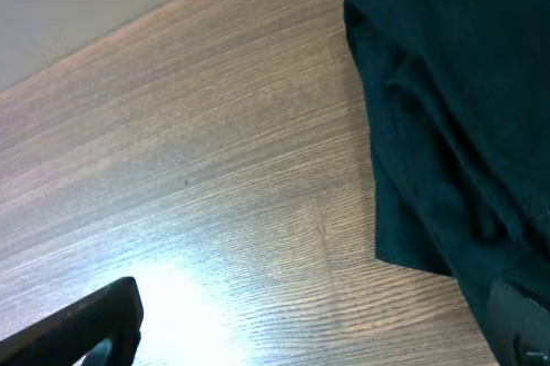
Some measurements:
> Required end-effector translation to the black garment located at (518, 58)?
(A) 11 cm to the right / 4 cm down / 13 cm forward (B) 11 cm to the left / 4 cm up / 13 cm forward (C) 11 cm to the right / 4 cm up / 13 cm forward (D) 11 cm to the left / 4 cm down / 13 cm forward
(C) 11 cm to the right / 4 cm up / 13 cm forward
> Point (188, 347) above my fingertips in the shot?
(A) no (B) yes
(A) no
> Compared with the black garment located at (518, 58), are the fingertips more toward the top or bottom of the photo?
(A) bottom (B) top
(A) bottom
